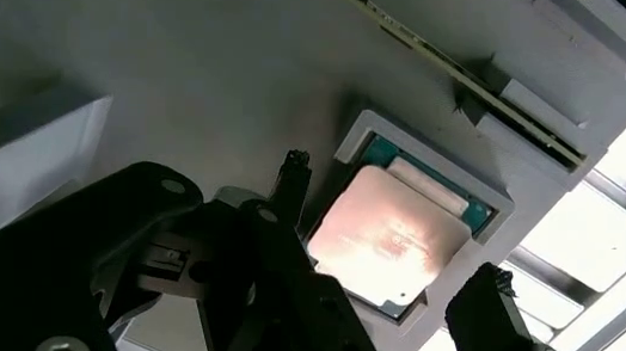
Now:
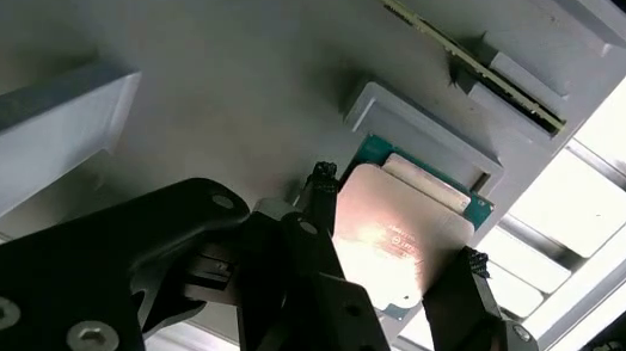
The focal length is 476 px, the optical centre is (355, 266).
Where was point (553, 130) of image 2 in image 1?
[571, 165]
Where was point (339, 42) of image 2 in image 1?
[331, 64]
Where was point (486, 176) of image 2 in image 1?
[495, 211]
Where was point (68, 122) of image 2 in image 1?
[23, 159]
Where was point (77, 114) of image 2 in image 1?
[33, 148]
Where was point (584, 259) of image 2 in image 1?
[598, 294]
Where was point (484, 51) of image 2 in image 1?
[493, 77]
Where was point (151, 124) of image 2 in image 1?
[125, 152]
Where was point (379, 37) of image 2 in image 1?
[375, 59]
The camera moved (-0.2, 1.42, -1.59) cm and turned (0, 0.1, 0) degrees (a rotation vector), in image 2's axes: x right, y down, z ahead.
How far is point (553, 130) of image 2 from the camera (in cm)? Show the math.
Match in image 1: (571, 165)
Lens distortion: small
Corrected for the turn = (571, 165) rotated by (0, -0.1, 0) degrees = (570, 165)
Disparity in y = 165 - 130 = 35 px
Pixels from centre = 165 - 266 = -101 px
Depth = (focal length * move down - pixels from centre * move ahead) / disparity = (476 * 1.42 - (-101) * (-1.59)) / 35 = (675.92 - 160.59) / 35 = 515.33 / 35 = 14.7 cm
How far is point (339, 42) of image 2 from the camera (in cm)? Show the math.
Match in image 1: (331, 64)
Lens distortion: small
Corrected for the turn = (331, 64) rotated by (0, -0.1, 0) degrees = (330, 64)
Disparity in y = 64 - 42 = 22 px
Pixels from centre = 64 - 266 = -202 px
Depth = (focal length * move down - pixels from centre * move ahead) / disparity = (476 * 1.42 - (-202) * (-1.59)) / 22 = (675.92 - 321.18) / 22 = 354.74 / 22 = 16.1 cm
